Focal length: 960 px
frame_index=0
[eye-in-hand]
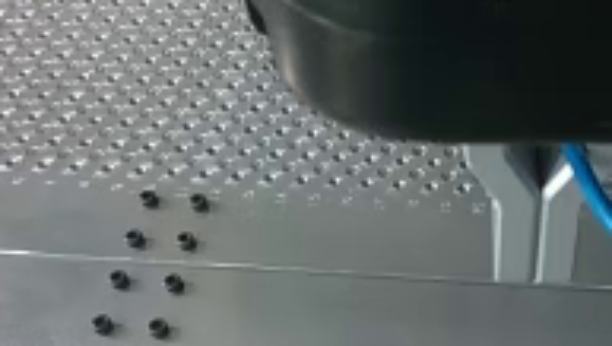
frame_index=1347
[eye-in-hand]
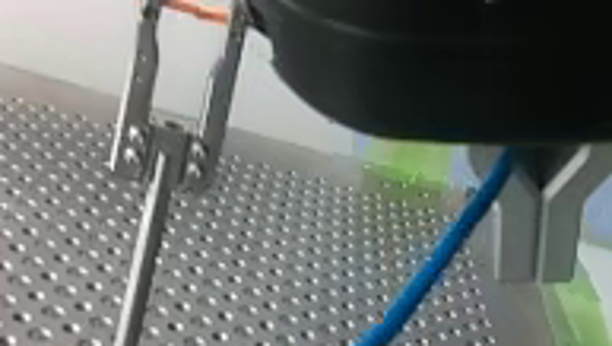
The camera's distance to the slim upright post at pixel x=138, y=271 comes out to 33.5 centimeters.
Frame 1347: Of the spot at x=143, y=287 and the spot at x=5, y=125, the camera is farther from the spot at x=5, y=125.
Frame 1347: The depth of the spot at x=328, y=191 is 66.2 centimeters.
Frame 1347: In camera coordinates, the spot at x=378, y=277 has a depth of 55.4 centimeters.
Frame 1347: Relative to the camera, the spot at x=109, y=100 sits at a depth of 71.7 centimeters.
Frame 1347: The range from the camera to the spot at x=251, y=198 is 61.5 centimeters.
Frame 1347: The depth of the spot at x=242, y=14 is 30.4 centimeters.
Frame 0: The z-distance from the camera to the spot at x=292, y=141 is 62.4 centimeters.
